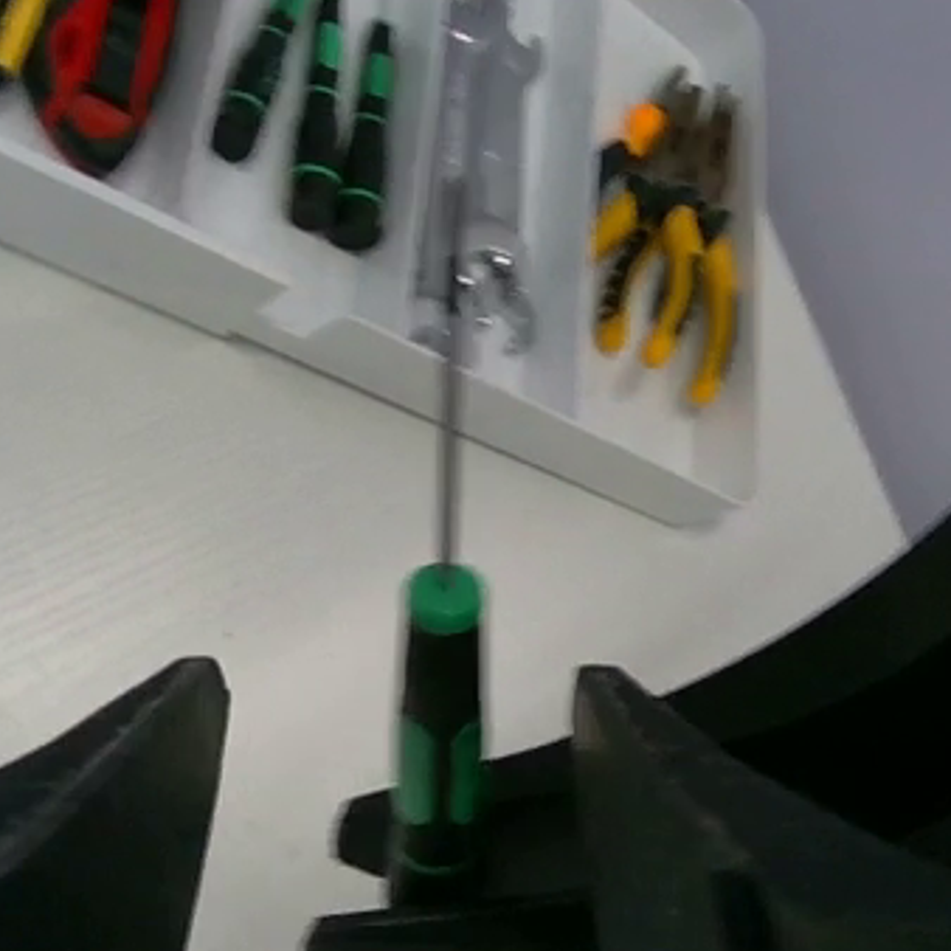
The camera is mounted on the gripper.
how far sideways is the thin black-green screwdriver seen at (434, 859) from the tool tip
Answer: Close to 5 mm right.
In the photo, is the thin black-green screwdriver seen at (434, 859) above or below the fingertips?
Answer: In the photo, the thin black-green screwdriver seen at (434, 859) is below the fingertips.
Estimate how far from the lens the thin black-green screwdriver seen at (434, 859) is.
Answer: 163 mm or so.
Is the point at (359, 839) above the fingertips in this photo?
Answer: No.
